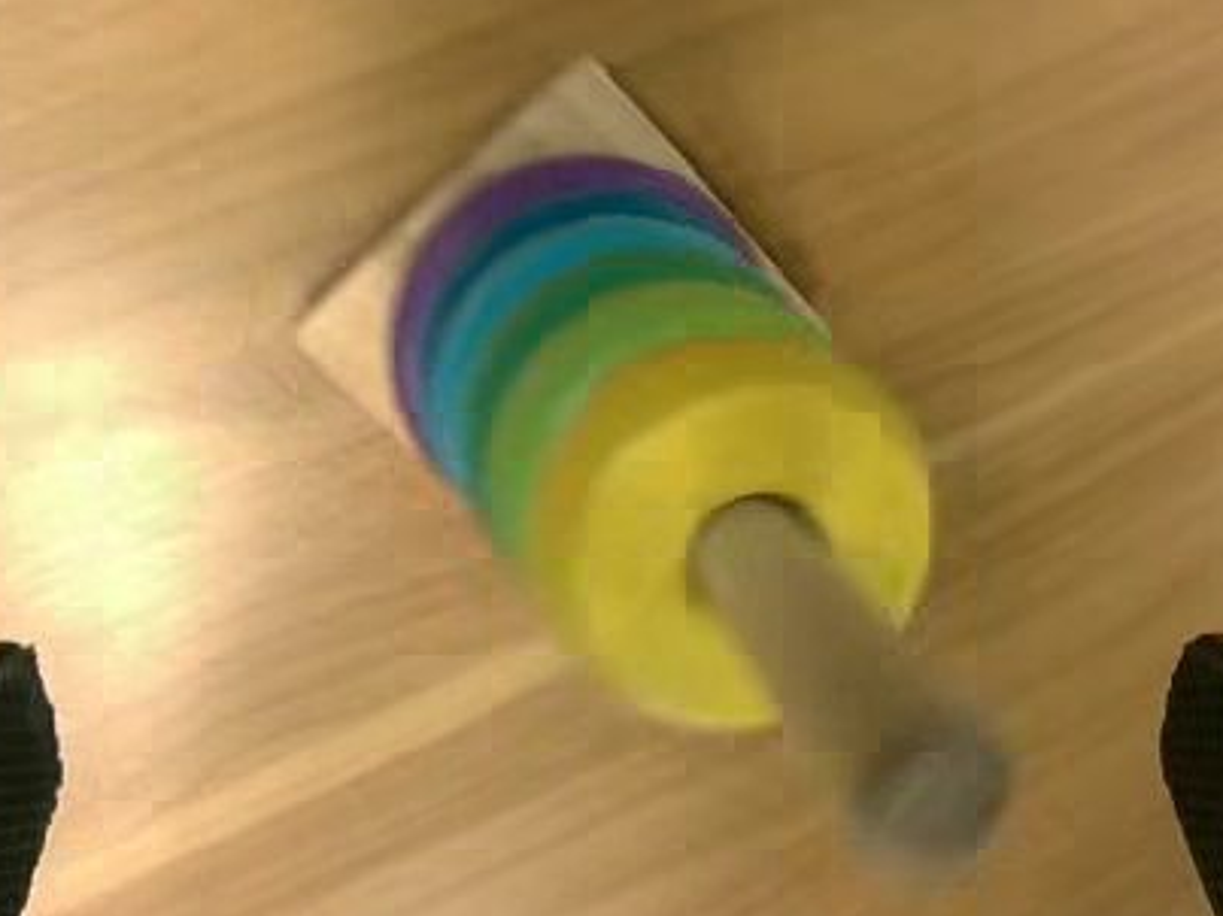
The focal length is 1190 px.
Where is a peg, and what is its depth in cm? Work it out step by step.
Location: (817, 650)
Edges: (788, 735), (902, 634)
Size in pixels = sqrt((902 - 788)^2 + (735 - 634)^2) = 152 px
Real size: about 1.3 cm
Distance from the camera = focal length * real size / size in pixels = 1190 * 1.3 / 152 = 10.2 cm
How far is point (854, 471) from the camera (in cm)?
13.7
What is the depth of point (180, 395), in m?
0.259
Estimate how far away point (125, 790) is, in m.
0.274
